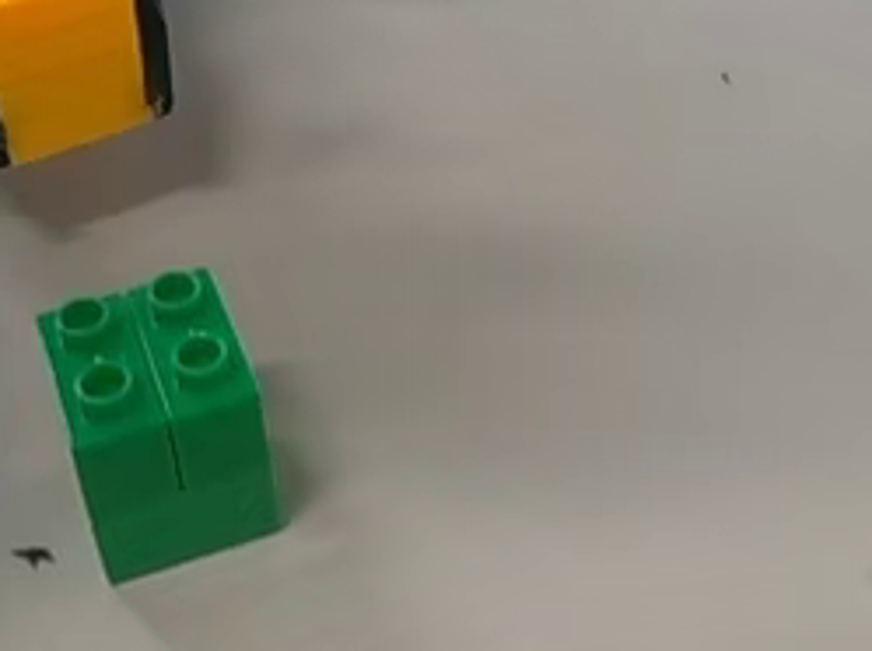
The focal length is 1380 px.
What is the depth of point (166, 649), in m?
0.219
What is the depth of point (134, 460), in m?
0.215
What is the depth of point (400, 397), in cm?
25.7
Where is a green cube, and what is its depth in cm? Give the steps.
Pixel: (201, 369)
Edge pixels: (177, 270), (231, 476)
Apparent size = sqrt((231 - 177)^2 + (476 - 270)^2) = 213 px
Real size ≈ 3.6 cm
Depth = focal length * real size / apparent size = 1380 * 3.6 / 213 = 23.3 cm
